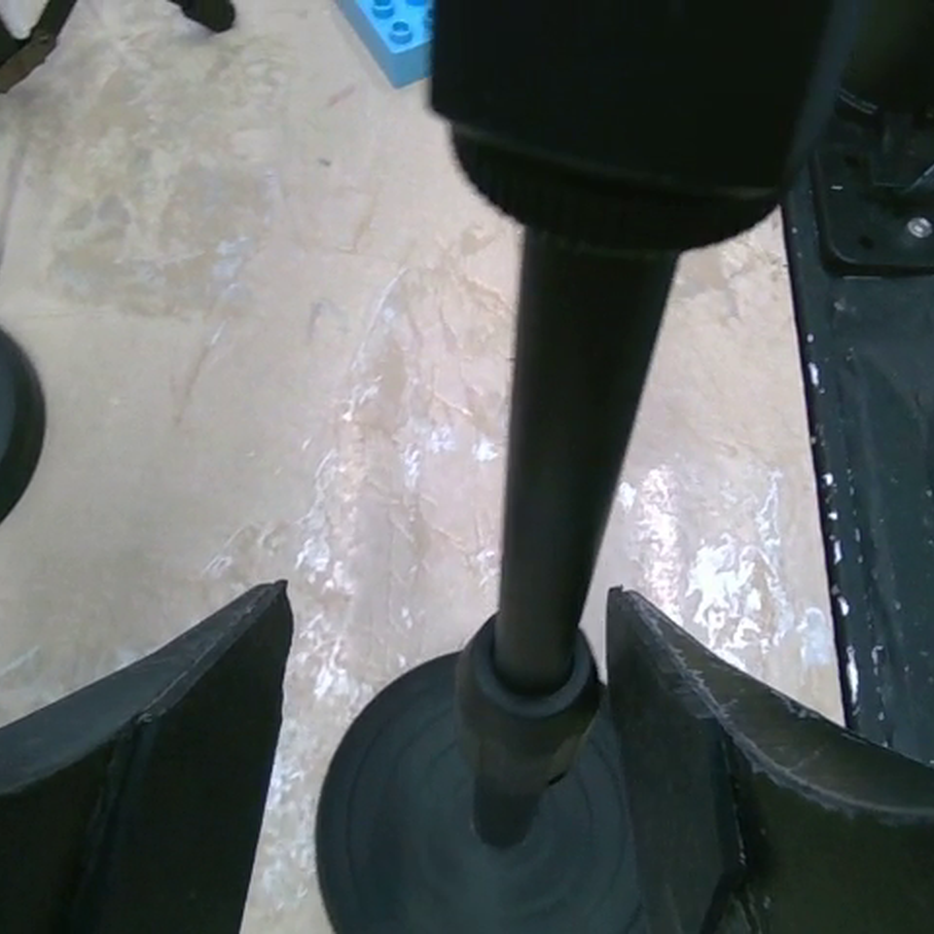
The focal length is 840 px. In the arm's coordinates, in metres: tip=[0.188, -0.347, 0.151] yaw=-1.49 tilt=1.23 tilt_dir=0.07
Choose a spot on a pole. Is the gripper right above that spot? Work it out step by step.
Pole: at (584, 448)
Where the gripper would land: (456, 702)
Error right in the image: about 0.016 m
Error up in the image: about 0.001 m
Image right, in the arm's axes = (cos(yaw), sin(yaw)) = (cos(-1.49), sin(-1.49)) = (0.081, -0.997)
Image up, in the arm's axes = (-sin(yaw), cos(yaw)) = (0.997, 0.081)
Move = error right * image right + error up * image up = 0.016 * (0.081, -0.997) + 0.001 * (0.997, 0.081) = (0.002, -0.016) m
New position = tip + move = (0.188, -0.347) + (0.002, -0.016) = (0.190, -0.363) m
Length of the move = sqrt(0.002^2 + (-0.016)^2) = 0.016 m
Lined up (within 0.02 m)? 0.016 < 0.02, so yes
